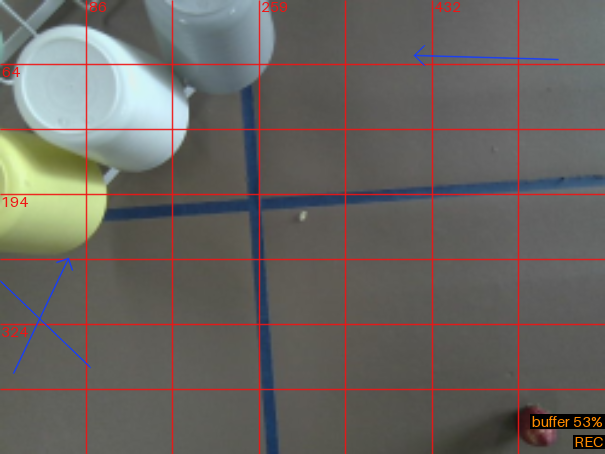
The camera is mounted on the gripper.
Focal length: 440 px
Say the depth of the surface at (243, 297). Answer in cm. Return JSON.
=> {"answer_cm": 36}
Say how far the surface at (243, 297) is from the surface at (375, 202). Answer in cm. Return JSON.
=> {"answer_cm": 13}
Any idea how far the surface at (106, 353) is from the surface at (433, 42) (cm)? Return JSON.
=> {"answer_cm": 37}
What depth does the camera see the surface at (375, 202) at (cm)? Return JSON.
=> {"answer_cm": 37}
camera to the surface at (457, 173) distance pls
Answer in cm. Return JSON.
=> {"answer_cm": 37}
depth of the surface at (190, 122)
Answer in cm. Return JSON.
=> {"answer_cm": 36}
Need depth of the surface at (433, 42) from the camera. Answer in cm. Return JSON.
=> {"answer_cm": 37}
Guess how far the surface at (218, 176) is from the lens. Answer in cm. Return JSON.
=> {"answer_cm": 36}
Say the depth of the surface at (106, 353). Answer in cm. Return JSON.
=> {"answer_cm": 35}
